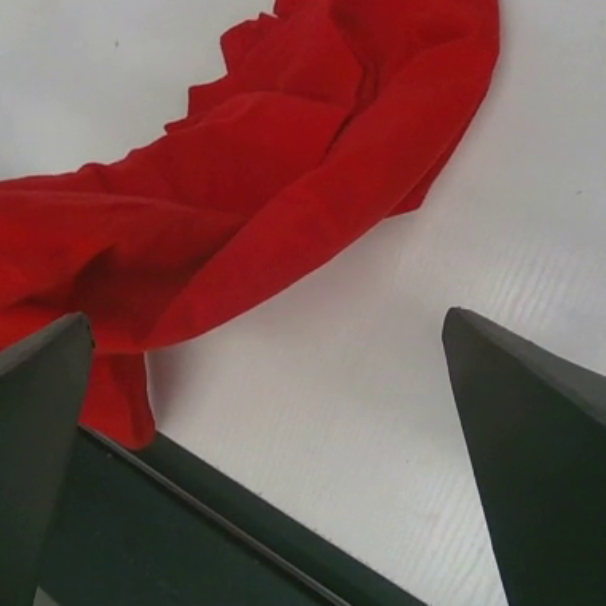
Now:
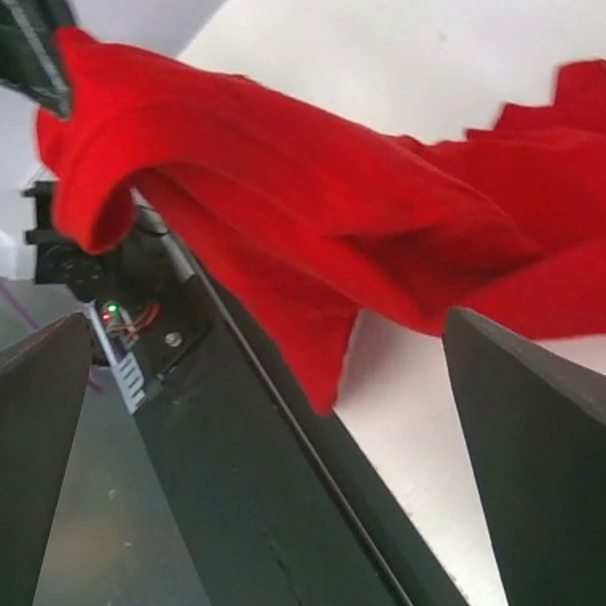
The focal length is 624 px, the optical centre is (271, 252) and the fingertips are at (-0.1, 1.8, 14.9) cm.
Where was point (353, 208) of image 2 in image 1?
[5, 276]
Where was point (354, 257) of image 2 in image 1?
[45, 314]
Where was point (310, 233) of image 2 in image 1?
out of view
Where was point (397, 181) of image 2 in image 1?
[44, 230]
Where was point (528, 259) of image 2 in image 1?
[229, 233]
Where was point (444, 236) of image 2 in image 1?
[125, 255]
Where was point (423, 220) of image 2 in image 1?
[84, 256]
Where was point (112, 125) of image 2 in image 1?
out of view
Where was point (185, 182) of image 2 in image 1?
out of view
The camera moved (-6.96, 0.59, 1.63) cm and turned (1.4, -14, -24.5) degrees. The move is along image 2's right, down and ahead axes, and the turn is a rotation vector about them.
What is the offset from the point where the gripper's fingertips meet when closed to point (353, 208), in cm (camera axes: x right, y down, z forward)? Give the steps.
In image 1: (5, 276)
Lens distortion: small
Corrected for the turn = (5, 276) rotated by (-1.4, 14, 24.5) degrees = (177, 215)
Shift in x = 177 - 353 = -176 px
Pixels from centre = 177 - 271 = -94 px
Depth = (focal length * move right - pixels from centre * move ahead) / shift = (624 * (-6.96) - (-94) * 1.63) / (-176) = (-4343.04 - (-153.22)) / (-176) = -4189.82 / (-176) = 23.8 cm
Right of the camera = (x - centre x) * depth / focal length = (353 - 271) * 23.8 / 624 = 3.1 cm
Down from the camera = (y - centre y) * depth / focal length = (208 - 252) * 23.8 / 624 = -1.7 cm
From the fingertips = (right, down, depth) - fingertips = (3.1, -1.7, 23.8) - (-0.1, 1.8, 14.9) = (3.2, -3.5, 8.9) cm
Between the fingers? no
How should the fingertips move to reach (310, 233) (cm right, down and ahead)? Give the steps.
In image 1: out of view, so can't triangulate
Depth by eye ≈ 24.4 cm
Right of the camera = (x - centre x) * depth / focal length = (310 - 271) * 24.4 / 624 = 1.5 cm
Down from the camera = (y - centre y) * depth / focal length = (233 - 252) * 24.4 / 624 = -0.7 cm
From the fingertips = (right, down, depth) - fingertips = (1.5, -0.7, 24.4) - (-0.1, 1.8, 14.9) = (1.6, -2.5, 9.5) cm
Between the fingers? no
